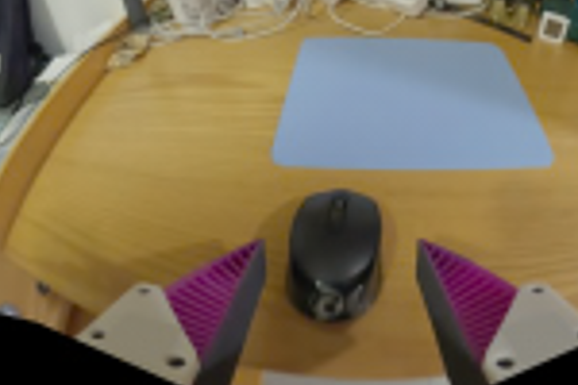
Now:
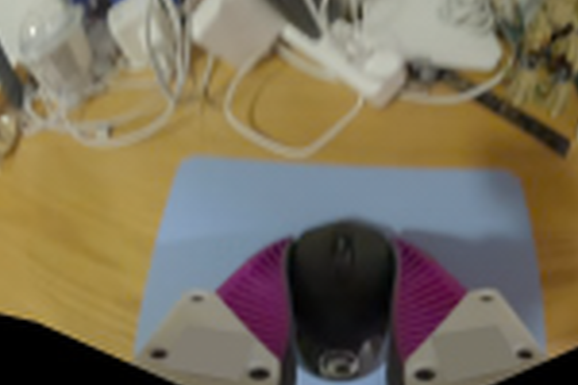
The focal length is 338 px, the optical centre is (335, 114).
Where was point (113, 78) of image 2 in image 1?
[235, 12]
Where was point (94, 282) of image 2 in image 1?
[245, 96]
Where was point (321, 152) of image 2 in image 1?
[385, 33]
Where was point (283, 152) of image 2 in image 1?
[364, 33]
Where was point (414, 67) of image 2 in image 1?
[432, 0]
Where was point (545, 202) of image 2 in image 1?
[517, 57]
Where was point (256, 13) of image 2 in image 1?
out of view
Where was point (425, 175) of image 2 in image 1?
[444, 42]
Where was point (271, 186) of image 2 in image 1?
[361, 45]
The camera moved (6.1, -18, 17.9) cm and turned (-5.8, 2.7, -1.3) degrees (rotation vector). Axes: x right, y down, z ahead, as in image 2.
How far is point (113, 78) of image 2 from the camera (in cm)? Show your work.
Match in image 1: (235, 12)
Lens distortion: too large to triangulate
Estimated depth: about 31.0 cm
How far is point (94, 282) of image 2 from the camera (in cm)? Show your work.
Match in image 1: (245, 96)
Lens distortion: too large to triangulate
Estimated depth: about 17.1 cm
